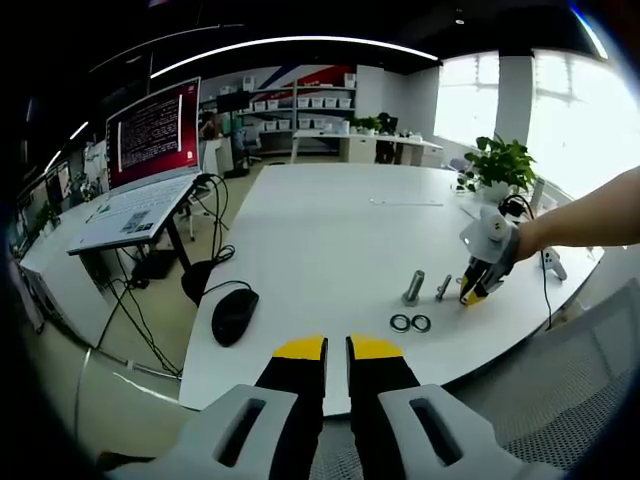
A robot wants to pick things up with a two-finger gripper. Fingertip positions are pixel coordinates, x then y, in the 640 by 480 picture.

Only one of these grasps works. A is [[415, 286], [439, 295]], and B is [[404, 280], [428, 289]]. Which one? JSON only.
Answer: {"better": "B", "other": "finger_hits_object"}

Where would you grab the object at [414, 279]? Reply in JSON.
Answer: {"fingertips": [[399, 279], [432, 291]]}

